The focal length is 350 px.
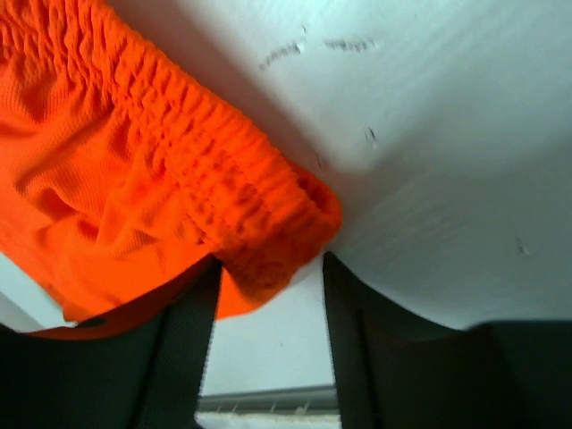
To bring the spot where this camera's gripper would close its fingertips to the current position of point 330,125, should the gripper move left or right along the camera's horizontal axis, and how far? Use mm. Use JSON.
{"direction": "right", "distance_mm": 20}

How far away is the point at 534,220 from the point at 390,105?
2.00 inches

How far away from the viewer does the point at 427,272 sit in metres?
0.125

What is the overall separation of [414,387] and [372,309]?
0.034 metres

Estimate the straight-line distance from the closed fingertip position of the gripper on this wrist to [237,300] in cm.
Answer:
2.8

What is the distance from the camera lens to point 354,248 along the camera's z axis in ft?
0.442

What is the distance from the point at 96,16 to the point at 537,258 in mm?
157

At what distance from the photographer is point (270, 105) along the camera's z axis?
113 millimetres

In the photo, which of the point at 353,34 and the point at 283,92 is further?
the point at 283,92

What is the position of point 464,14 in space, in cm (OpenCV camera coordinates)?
(3.8, -4.4, 7.4)

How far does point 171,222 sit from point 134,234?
1.17 inches

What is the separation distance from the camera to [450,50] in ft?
0.260

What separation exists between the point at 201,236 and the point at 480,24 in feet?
0.357

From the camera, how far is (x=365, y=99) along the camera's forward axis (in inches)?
3.79

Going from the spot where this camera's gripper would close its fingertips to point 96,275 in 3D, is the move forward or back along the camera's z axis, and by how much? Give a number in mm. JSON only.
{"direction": "forward", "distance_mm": 56}

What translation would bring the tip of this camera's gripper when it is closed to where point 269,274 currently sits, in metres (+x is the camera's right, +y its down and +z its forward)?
(-0.001, 0.004, -0.016)

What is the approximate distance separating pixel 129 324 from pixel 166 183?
2.91 inches

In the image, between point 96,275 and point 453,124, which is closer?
point 453,124

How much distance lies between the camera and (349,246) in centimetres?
13.5

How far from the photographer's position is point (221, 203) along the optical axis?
122 millimetres

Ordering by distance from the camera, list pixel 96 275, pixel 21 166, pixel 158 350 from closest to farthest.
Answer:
pixel 158 350
pixel 21 166
pixel 96 275

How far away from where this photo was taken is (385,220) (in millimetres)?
119

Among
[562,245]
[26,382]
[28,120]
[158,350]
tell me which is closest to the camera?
[26,382]

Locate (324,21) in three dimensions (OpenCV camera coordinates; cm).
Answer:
(1.0, -5.1, 8.8)

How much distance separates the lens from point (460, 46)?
0.078 m

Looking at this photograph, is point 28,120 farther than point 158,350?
Yes

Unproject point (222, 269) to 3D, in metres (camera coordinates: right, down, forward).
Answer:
(-0.026, 0.020, 0.142)
